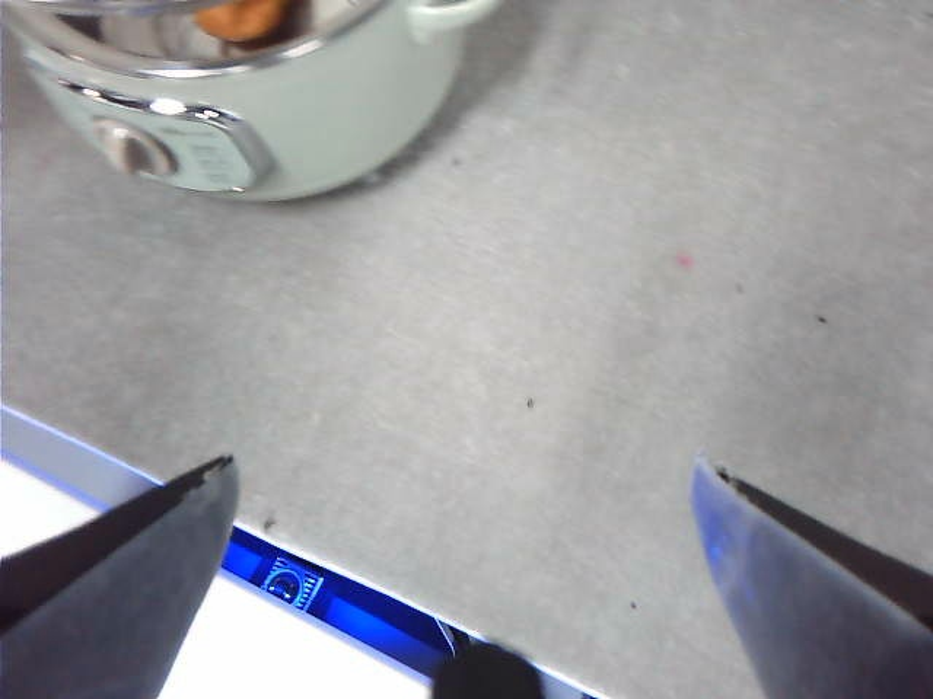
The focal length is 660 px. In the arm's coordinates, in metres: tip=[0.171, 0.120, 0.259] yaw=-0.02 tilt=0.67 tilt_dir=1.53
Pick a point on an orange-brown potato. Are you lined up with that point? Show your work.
Orange-brown potato: at (231, 22)
Where the gripper would land, going straight down: (466, 524)
Gap right in the picture ≈ -0.128 m
Gap up in the picture ≈ 0.250 m
Picture right, in the arm's axes = (cos(yaw), sin(yaw)) = (cos(-0.02), sin(-0.02)) = (1.000, -0.020)
Picture up, in the arm's axes = (-sin(yaw), cos(yaw)) = (0.020, 1.000)
Move = gap right × picture right + gap up × picture up = -0.128 × (1.000, -0.020) + 0.250 × (0.020, 1.000) = (-0.123, 0.253) m
Target = tip + move = (0.171, 0.120) + (-0.123, 0.253) = (0.048, 0.373) m
Distance to move = √((-0.123)² + 0.253²) = 0.281 m
Lined up (within 0.02 m)? 0.281 ≥ 0.02, so no
